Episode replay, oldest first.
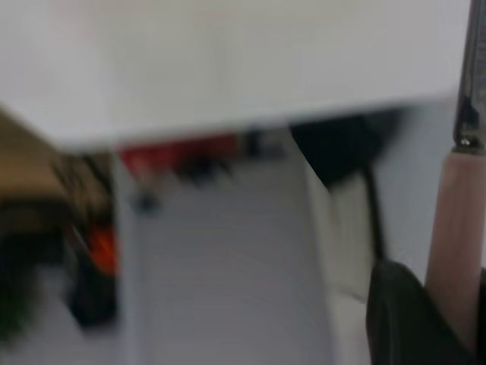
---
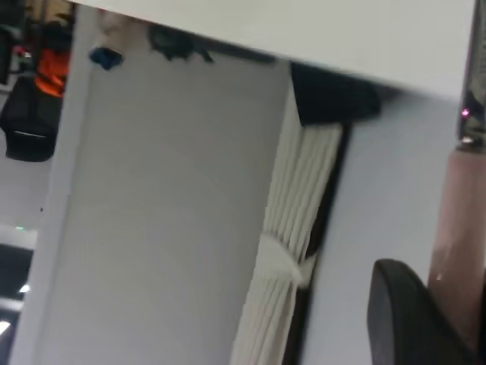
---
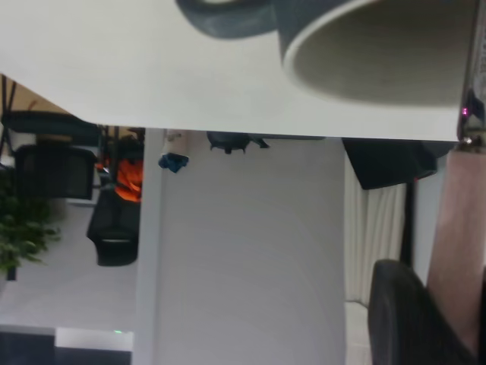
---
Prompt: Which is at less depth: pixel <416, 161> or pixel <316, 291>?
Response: pixel <416, 161>

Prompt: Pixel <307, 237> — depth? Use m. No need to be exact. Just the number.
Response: 1.4

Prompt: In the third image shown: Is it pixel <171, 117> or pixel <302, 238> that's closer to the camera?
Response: pixel <171, 117>

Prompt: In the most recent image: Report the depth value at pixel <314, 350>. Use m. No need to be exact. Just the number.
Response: 1.4

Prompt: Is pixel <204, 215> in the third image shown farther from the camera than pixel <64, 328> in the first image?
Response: No

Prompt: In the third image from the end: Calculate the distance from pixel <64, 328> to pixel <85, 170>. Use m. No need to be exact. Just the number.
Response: 0.7

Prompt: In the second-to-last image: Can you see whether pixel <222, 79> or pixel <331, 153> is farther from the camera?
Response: pixel <222, 79>

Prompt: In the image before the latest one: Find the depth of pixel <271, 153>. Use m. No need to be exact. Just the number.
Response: 1.4

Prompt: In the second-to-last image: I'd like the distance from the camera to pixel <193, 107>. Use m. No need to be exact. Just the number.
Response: 1.4

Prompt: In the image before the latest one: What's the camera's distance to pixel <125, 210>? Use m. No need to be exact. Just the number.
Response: 1.4

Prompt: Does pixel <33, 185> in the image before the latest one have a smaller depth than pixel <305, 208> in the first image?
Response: No

